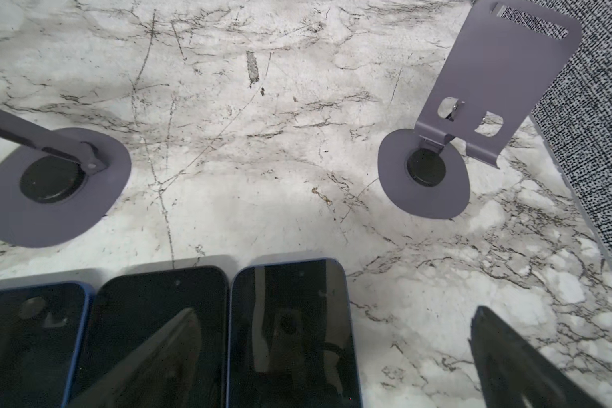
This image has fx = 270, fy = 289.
### My fingers vs the black phone at (293,373): how far apart, left to right? I need it in centimetres.
left by 1.9

### how far is the blue-edged phone at (21,327) away from the gripper tips
I need it in centimetres. Number only.
16.6

### What forward distance along the gripper's pointing direction separates the fingertips from the black phone at (293,373)? I need it in centimetres. Number only.
2.3

